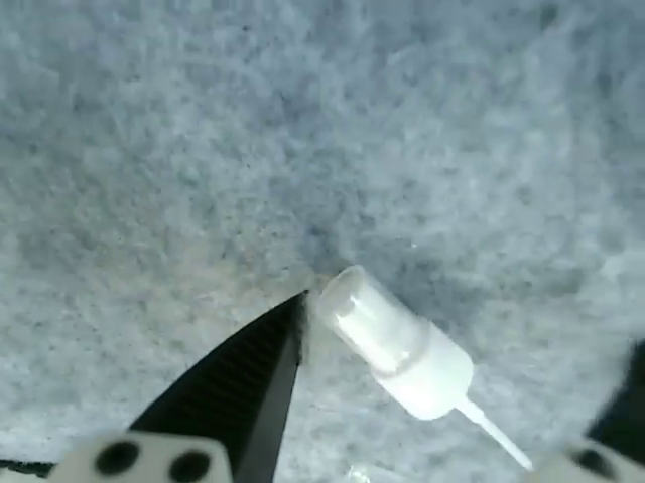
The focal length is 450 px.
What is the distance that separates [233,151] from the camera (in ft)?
0.357

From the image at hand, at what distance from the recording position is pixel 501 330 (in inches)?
5.02

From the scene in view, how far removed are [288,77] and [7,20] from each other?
0.209 ft

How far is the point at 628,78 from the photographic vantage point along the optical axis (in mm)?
88

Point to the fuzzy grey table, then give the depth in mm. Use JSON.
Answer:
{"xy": [303, 121], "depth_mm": 102}

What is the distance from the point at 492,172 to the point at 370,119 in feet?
0.099

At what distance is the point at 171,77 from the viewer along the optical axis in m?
0.101

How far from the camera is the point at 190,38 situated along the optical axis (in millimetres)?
96

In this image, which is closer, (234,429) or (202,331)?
(234,429)

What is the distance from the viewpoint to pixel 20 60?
104 millimetres

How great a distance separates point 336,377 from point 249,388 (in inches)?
2.21

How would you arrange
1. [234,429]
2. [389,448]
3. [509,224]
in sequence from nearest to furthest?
[234,429]
[509,224]
[389,448]

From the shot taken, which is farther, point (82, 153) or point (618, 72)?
point (82, 153)

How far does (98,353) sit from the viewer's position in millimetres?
159

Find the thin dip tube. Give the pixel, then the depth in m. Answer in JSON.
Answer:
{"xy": [494, 436], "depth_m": 0.153}

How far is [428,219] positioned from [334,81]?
0.040 m

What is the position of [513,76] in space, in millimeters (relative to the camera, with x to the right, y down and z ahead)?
(38, -33, 91)

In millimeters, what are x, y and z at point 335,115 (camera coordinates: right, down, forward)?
(3, -28, 100)

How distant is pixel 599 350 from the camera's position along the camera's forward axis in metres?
0.127
